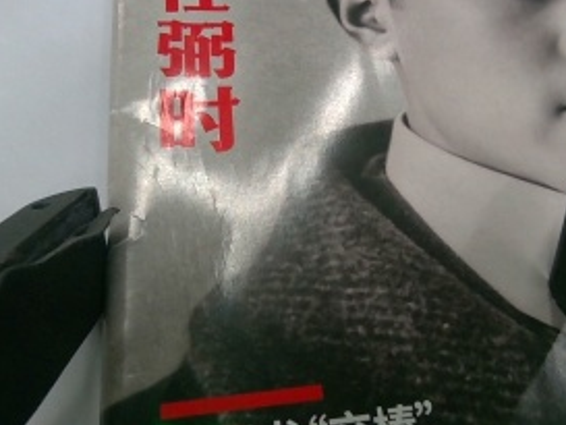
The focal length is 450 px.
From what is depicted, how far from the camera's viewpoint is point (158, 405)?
0.083 metres

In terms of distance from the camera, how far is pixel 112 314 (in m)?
0.087

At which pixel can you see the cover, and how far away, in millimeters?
(299, 295), 88 millimeters

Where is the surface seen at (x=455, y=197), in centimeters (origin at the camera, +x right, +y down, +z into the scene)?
(3.7, -0.3, 9.4)

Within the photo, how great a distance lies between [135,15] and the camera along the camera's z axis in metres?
0.108

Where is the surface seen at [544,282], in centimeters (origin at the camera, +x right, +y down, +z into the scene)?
(5.4, 1.5, 9.1)

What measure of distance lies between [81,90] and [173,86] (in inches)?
1.10

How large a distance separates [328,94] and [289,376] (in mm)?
60

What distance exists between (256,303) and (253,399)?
0.017 m

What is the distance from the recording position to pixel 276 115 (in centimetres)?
9.8

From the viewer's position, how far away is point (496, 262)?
0.303ft

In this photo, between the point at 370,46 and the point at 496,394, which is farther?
the point at 370,46

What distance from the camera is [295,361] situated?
8.6cm

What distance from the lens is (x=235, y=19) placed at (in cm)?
10.9

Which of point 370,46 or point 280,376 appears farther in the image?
point 370,46

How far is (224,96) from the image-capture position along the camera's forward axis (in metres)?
0.100

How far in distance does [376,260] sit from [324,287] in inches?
0.46
